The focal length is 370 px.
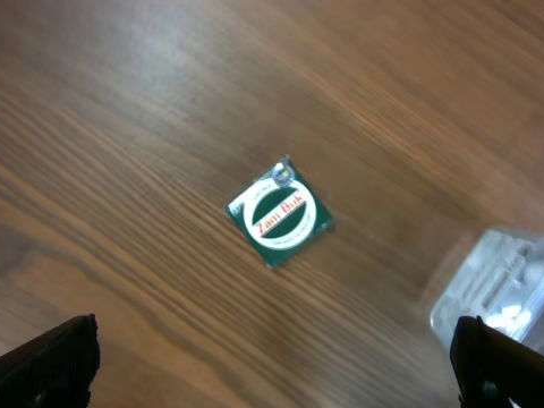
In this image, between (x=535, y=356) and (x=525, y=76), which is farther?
(x=525, y=76)

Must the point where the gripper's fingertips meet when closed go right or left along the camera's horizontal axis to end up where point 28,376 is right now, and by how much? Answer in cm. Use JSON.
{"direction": "left", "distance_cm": 4.7}

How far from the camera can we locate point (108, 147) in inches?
11.77

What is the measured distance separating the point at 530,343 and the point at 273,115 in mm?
313

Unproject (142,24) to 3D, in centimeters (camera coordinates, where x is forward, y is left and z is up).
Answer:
(28.8, 10.2, 14.1)

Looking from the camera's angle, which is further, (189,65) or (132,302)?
(132,302)

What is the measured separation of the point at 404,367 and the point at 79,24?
400 mm

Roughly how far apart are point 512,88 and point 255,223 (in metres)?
0.243

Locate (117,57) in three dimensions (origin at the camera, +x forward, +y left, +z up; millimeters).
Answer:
(290, 122, 116)

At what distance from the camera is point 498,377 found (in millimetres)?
75

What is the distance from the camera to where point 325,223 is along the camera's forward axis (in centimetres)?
29.0

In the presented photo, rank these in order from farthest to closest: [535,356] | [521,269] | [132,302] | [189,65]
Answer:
[132,302], [189,65], [521,269], [535,356]

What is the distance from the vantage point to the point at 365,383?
335mm

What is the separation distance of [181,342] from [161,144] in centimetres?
17.2

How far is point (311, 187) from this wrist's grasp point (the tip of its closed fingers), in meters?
0.221

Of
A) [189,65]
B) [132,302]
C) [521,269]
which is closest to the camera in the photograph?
[521,269]

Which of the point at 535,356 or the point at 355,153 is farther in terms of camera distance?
the point at 355,153

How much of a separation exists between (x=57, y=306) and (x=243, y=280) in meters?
0.161

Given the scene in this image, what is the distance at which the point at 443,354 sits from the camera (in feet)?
1.095

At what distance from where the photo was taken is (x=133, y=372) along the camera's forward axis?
0.325 m

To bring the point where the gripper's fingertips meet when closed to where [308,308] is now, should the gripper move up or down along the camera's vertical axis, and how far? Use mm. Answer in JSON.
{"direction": "down", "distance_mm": 58}

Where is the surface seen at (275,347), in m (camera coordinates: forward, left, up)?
(0.327, -0.004, -0.128)

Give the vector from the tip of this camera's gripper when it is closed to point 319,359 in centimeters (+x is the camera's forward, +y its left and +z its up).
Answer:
(23.5, -4.2, -10.7)

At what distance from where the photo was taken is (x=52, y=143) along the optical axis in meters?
0.297

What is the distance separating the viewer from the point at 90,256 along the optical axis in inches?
12.22

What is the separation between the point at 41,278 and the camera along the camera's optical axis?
311mm

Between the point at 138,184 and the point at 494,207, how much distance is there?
1.001 ft
